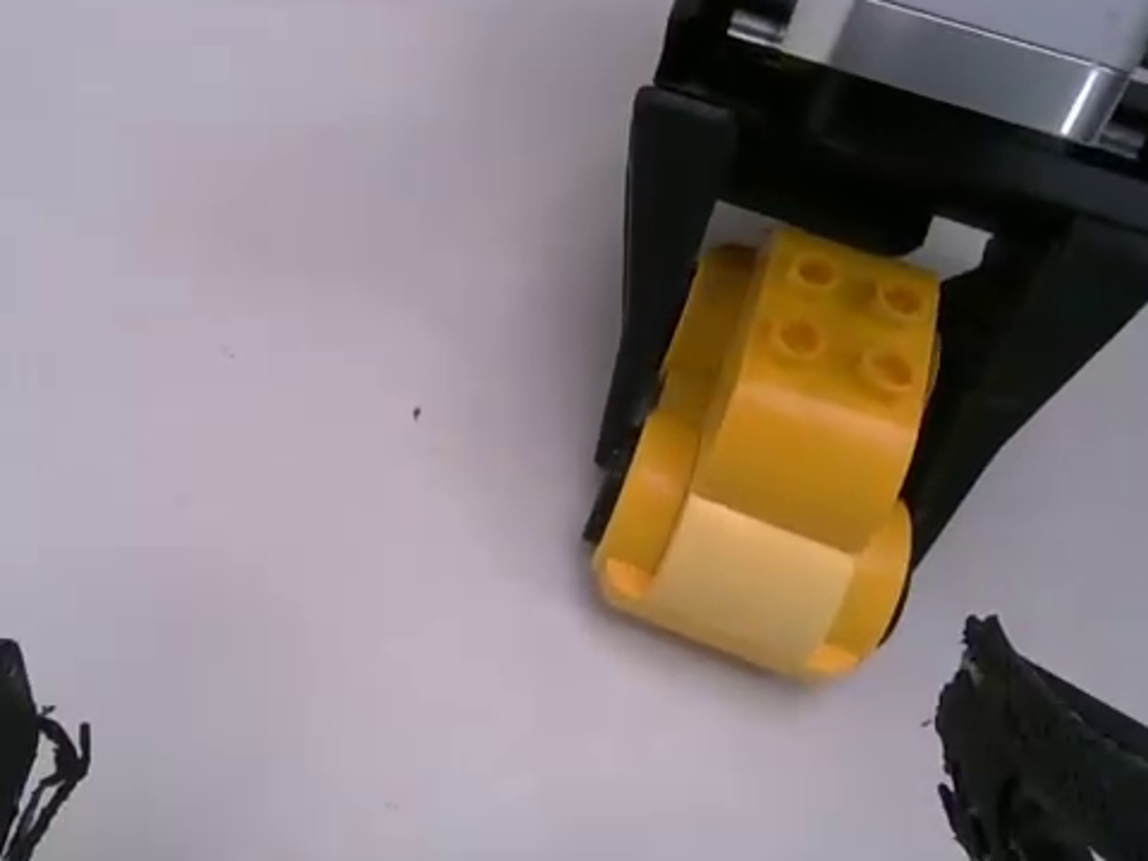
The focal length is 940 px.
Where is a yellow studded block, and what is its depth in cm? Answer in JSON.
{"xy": [759, 529], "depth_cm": 17.0}
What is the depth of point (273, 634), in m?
0.191
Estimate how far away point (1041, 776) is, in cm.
7.9
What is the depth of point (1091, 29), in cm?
12.7
